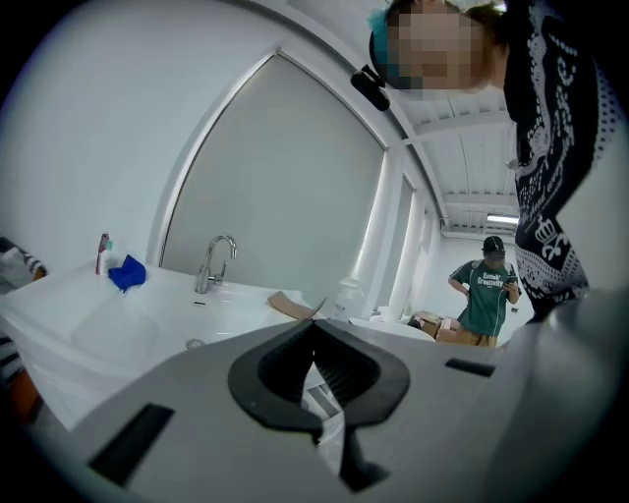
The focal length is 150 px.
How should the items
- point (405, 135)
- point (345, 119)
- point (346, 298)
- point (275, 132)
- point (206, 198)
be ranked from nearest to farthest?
point (346, 298)
point (206, 198)
point (275, 132)
point (345, 119)
point (405, 135)

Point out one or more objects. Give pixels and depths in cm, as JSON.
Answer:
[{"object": "faucet", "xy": [202, 279], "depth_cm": 50.2}]

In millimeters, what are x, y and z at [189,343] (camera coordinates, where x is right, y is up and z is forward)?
(-423, -329, 370)

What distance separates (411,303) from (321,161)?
9.310 feet

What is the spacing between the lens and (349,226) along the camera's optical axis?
1.339 m

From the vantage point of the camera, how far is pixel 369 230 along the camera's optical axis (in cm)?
151.8

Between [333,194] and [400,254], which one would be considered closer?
[333,194]

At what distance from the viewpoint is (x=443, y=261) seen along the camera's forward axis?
2.838 metres

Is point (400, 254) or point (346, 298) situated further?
point (400, 254)

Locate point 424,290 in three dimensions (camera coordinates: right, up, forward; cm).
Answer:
(227.4, -85.8, 253.6)

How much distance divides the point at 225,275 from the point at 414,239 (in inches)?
98.62

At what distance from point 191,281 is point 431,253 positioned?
142.13 inches

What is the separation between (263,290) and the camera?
71.2cm

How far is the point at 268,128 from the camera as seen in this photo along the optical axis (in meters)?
0.786

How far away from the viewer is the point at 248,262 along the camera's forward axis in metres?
0.851

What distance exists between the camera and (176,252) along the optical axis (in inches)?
23.93

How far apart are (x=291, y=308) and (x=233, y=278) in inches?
16.12

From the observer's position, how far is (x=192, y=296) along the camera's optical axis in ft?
1.526
